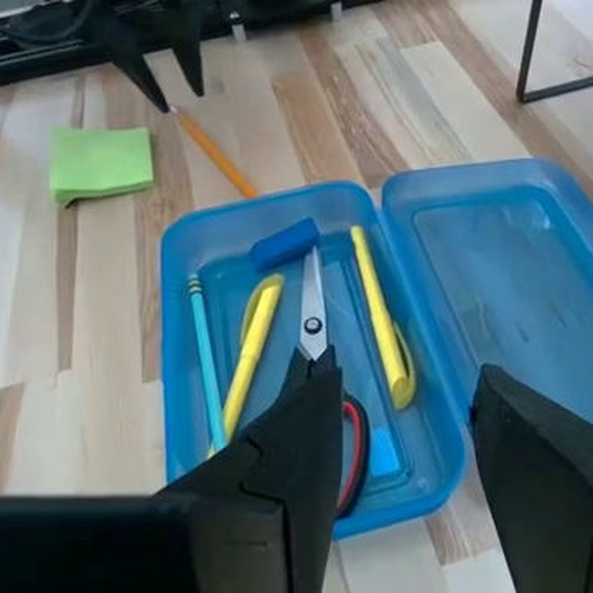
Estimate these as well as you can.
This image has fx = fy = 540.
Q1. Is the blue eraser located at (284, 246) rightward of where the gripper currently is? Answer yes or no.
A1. No

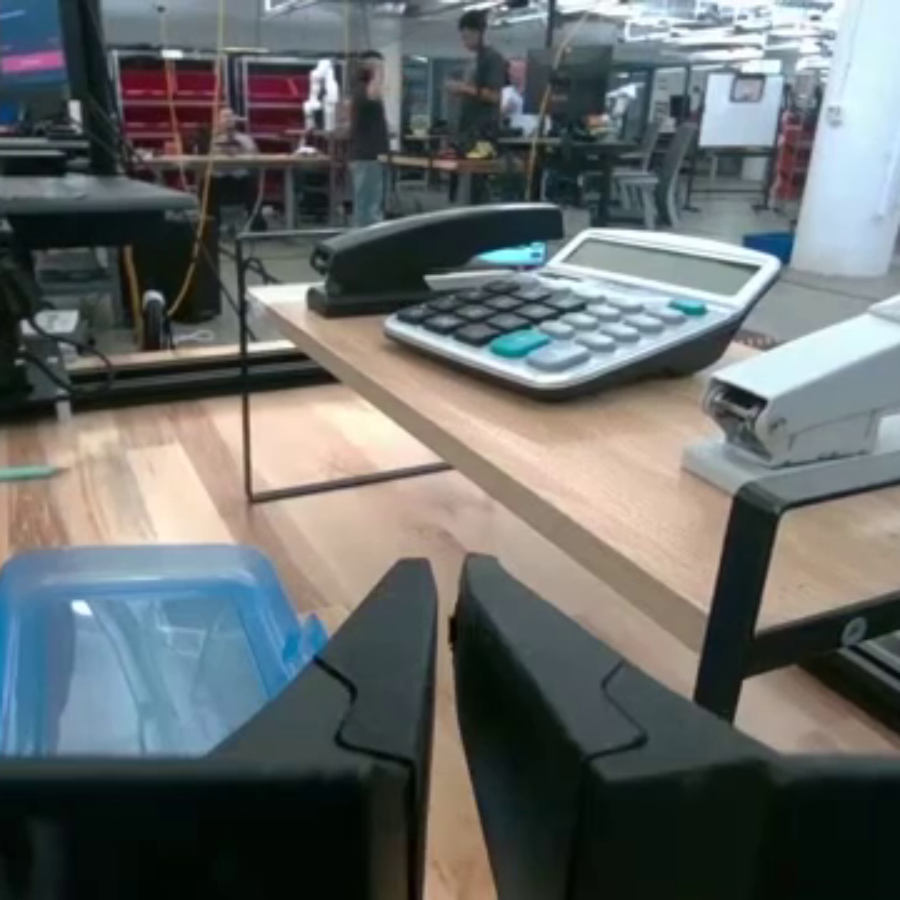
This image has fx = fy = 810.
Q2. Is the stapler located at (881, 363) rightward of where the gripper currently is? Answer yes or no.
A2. Yes

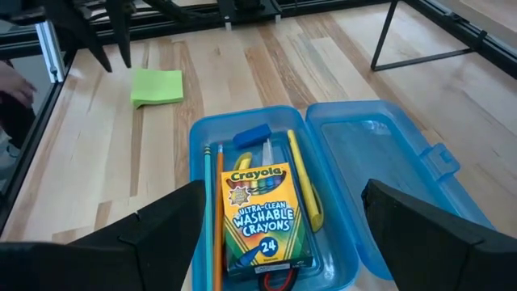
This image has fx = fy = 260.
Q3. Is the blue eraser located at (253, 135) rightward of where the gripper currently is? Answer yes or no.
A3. No

